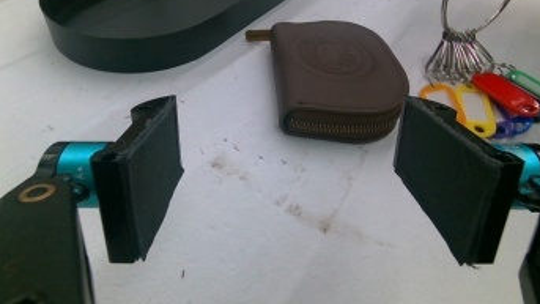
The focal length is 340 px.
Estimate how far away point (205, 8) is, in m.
0.328
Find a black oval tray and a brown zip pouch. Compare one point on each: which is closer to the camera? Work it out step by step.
Black oval tray: pixel (148, 5), depth ≈ 32.6 cm
Brown zip pouch: pixel (340, 76), depth ≈ 22.2 cm
Comparison: 22.2 < 32.6
Closer: brown zip pouch
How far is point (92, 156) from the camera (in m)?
0.076
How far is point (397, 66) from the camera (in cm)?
23.4
